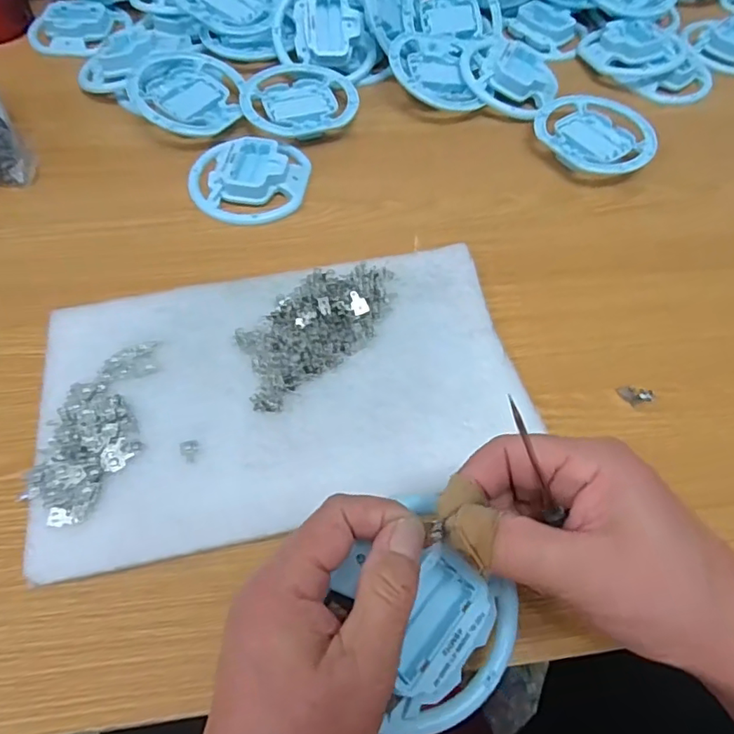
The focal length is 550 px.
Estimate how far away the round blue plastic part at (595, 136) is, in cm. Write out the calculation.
Edges: (532, 124), (657, 149)
Actual size: about 11.4 cm
Size in pixels = sqrt((657 - 532)^2 + (149 - 124)^2) = 127 px
Depth = focal length * actual size / size in pixels = 550 * 11.4 / 127 = 49.4 cm
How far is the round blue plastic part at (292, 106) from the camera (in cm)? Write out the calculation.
Edges: (239, 102), (359, 102)
Actual size: about 11.1 cm
Size in pixels = 359 - 239 = 120 px
Depth = focal length * actual size / size in pixels = 550 * 11.1 / 120 = 50.9 cm
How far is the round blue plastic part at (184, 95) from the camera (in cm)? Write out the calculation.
Edges: (125, 92), (239, 92)
Actual size: about 10.2 cm
Size in pixels = 239 - 125 = 114 px
Depth = focal length * actual size / size in pixels = 550 * 10.2 / 114 = 49.2 cm
